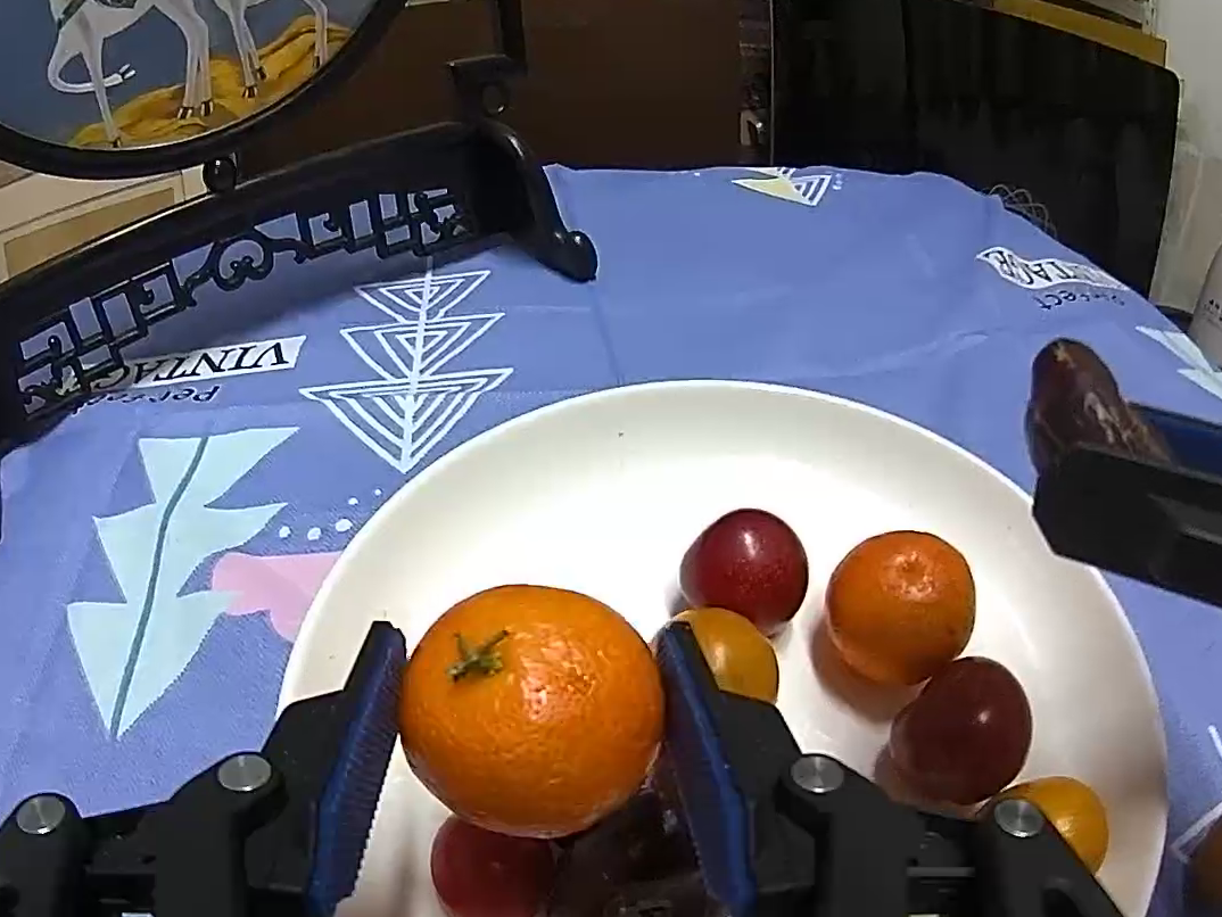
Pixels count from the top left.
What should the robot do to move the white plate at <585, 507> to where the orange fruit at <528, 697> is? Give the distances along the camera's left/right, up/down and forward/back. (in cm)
Left: 2 centimeters, down: 2 centimeters and back: 15 centimeters
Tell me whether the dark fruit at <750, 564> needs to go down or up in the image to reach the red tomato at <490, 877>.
Down
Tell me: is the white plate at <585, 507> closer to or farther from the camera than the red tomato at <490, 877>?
Farther
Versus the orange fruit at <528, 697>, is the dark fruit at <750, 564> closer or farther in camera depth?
Farther
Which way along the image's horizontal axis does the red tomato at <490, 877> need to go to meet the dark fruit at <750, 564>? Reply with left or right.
Right
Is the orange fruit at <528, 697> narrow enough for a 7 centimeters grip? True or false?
True
